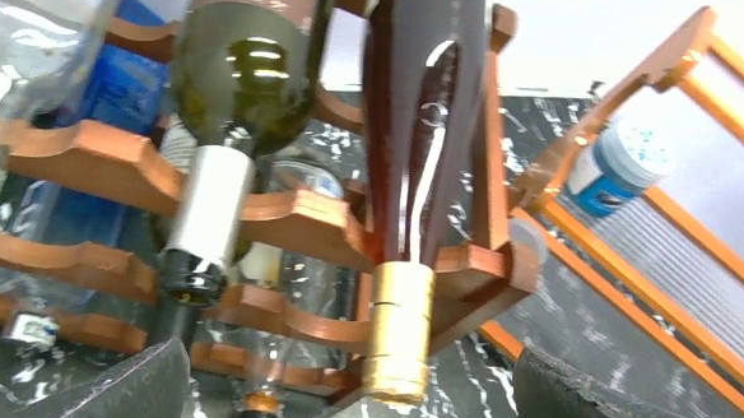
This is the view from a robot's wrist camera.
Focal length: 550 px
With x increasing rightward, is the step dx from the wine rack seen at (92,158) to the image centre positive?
yes
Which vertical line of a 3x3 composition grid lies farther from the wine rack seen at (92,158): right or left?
right
